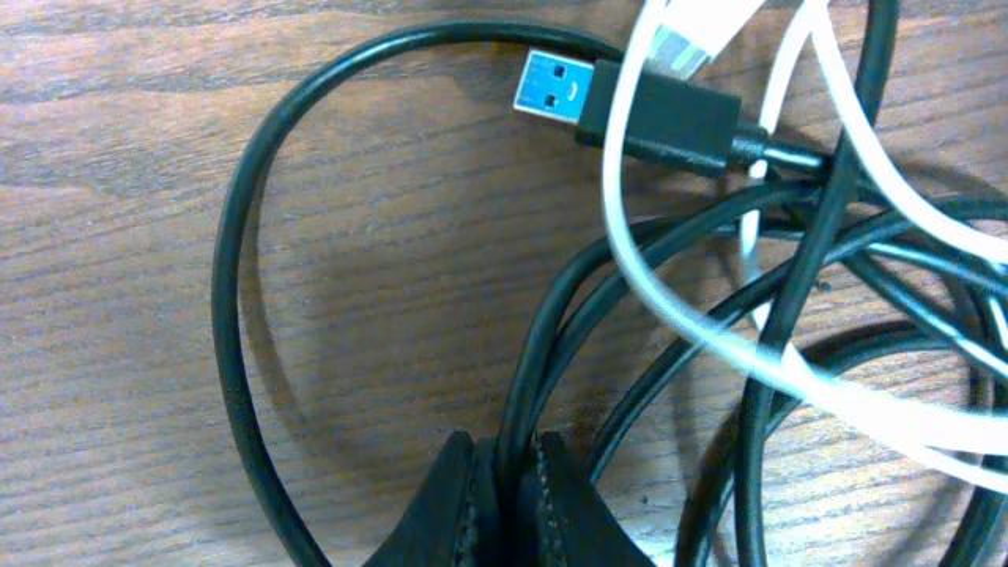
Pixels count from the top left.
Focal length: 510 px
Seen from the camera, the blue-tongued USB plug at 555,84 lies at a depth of 10.6 cm.
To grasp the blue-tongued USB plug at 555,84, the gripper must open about 1.4 cm.
